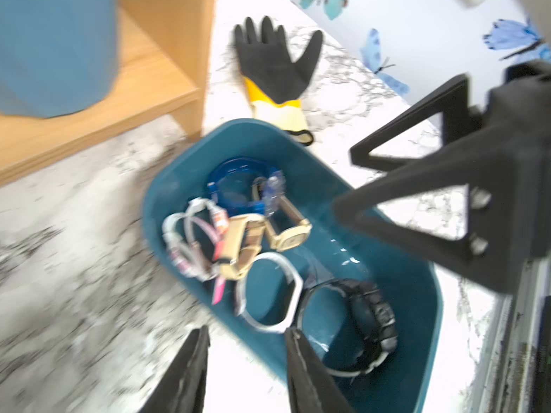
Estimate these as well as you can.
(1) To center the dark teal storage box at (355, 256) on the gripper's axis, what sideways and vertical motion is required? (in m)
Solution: Go 0.123 m to the right and 0.079 m down.
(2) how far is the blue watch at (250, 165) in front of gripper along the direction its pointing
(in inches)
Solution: The blue watch at (250, 165): 7.5 in.
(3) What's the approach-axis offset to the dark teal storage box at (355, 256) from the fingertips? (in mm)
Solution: 148 mm along the approach axis.
